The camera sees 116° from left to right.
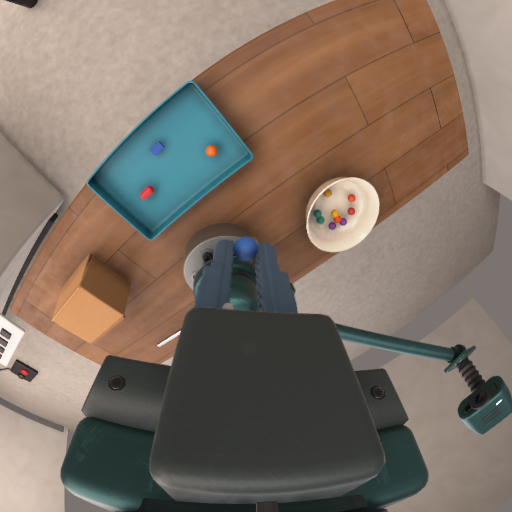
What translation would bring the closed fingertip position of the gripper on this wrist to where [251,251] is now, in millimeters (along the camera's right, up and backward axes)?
(5, 1, 14)

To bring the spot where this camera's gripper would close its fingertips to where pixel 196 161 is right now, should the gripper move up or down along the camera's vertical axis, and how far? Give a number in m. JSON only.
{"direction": "up", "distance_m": 0.143}

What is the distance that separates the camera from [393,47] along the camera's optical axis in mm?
292

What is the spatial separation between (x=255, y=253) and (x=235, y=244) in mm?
14

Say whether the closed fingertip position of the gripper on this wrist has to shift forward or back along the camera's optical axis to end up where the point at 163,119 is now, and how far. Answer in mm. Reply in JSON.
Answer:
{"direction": "forward", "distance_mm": 146}

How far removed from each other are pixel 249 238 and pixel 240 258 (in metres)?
0.014

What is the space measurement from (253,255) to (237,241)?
13 millimetres

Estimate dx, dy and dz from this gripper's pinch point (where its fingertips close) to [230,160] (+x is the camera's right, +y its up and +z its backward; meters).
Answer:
(-0.032, 0.147, -0.208)

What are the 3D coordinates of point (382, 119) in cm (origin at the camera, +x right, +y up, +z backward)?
(23.1, 24.9, -37.7)

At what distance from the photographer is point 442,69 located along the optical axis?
1.044ft

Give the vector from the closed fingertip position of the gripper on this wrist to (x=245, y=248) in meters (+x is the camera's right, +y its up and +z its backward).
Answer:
(0.001, 0.002, 0.015)

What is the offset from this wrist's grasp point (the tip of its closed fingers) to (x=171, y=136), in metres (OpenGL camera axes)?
(-0.118, 0.175, -0.164)

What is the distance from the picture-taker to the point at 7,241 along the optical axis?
2.044 feet

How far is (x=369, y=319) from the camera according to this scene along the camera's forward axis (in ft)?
7.661

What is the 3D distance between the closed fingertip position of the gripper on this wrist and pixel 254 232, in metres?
0.303

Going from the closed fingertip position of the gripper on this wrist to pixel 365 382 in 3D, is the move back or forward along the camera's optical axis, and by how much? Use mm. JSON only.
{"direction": "back", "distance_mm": 109}

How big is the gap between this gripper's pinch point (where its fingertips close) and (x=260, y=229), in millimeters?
303

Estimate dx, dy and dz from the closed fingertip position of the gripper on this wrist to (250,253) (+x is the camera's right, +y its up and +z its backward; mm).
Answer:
(4, -1, 14)

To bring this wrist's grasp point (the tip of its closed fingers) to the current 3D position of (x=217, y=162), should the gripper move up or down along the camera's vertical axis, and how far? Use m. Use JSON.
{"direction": "up", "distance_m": 0.143}

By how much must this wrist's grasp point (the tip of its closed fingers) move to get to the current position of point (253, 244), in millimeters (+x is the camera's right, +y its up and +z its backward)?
(6, 5, 12)
